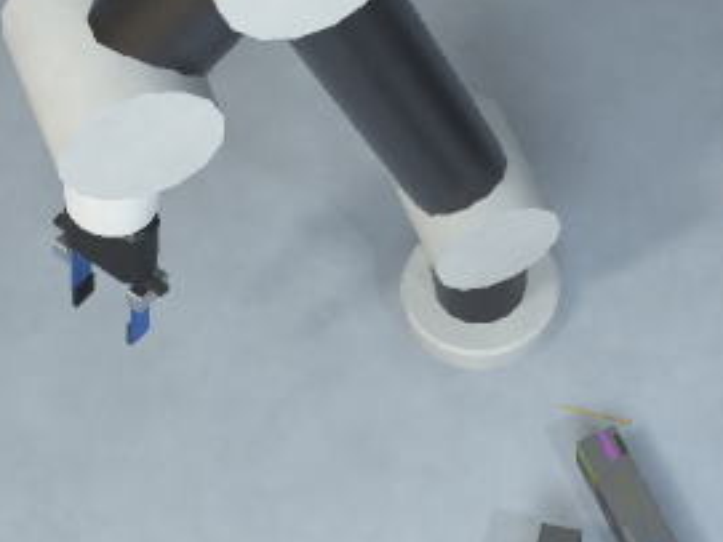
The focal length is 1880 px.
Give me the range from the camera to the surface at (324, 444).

Around 1.66 metres.

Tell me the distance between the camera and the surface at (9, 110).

Around 1.86 metres.

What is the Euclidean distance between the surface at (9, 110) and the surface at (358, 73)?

Around 0.67 metres.

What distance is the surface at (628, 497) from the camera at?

Around 1.56 metres.

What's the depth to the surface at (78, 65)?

Around 1.21 metres.

